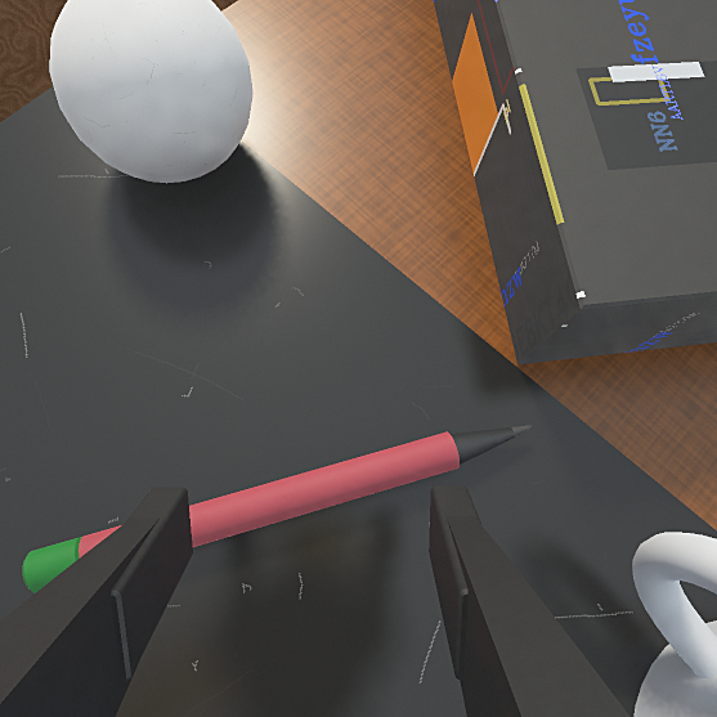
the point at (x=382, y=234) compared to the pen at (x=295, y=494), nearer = pen at (x=295, y=494)
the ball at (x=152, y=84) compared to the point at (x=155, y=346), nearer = ball at (x=152, y=84)
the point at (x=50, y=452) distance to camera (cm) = 15.8
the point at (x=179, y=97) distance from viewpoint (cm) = 14.5
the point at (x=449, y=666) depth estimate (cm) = 14.7
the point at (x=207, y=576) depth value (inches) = 5.9
